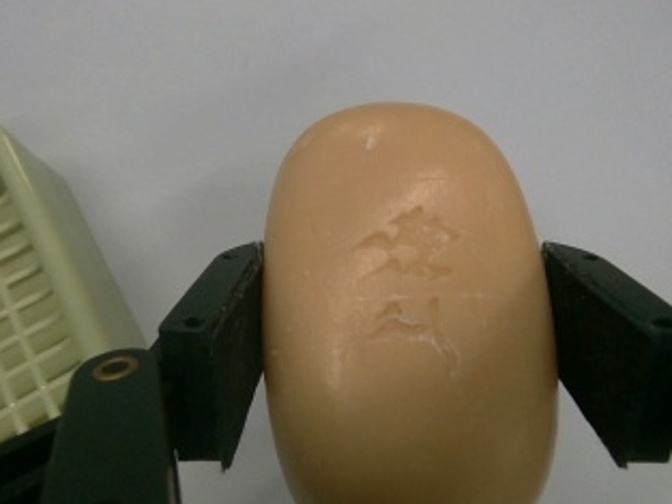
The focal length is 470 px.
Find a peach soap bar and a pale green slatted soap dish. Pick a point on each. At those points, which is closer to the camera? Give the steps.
Peach soap bar: pixel (408, 357), depth ≈ 7.6 cm
Pale green slatted soap dish: pixel (13, 309), depth ≈ 14.4 cm
Comparison: 7.6 < 14.4
Closer to the camera: peach soap bar
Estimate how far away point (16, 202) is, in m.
0.14
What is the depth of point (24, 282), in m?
0.15
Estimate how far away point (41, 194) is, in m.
0.14
